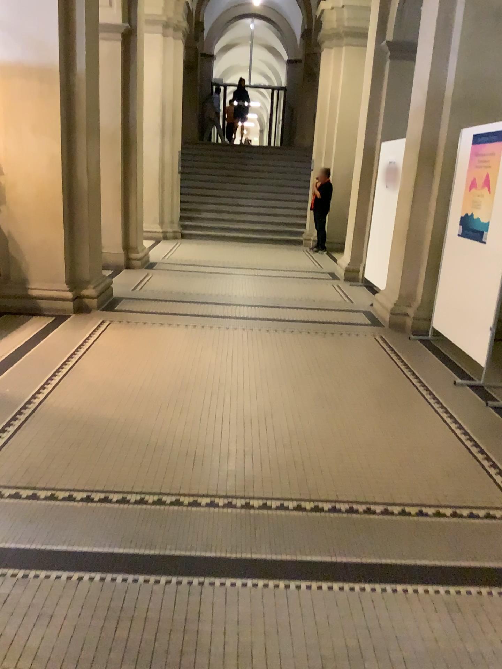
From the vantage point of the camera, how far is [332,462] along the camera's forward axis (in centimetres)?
294

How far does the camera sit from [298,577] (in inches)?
82.3

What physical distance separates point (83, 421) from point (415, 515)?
1.87m

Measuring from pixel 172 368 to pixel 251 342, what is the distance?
3.07ft

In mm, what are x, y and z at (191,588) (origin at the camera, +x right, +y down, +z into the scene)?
(-212, 934, 2004)

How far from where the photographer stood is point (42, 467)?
2703 millimetres

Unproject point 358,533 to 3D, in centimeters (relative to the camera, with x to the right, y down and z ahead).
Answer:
(46, 88, 238)

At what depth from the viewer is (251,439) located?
3152 mm

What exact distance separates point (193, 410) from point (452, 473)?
60.4 inches

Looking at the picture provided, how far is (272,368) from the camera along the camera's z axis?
4.28 metres

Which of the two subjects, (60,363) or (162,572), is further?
(60,363)

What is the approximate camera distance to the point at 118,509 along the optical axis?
242cm

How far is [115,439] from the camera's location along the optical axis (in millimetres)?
3043

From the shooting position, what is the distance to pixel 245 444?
10.1 ft

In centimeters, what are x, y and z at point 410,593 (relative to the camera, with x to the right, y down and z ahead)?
(59, 97, 205)

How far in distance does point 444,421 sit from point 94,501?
2.20 meters

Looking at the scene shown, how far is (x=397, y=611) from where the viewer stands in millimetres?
1956

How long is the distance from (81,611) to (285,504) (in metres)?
1.01

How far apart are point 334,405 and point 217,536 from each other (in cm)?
158
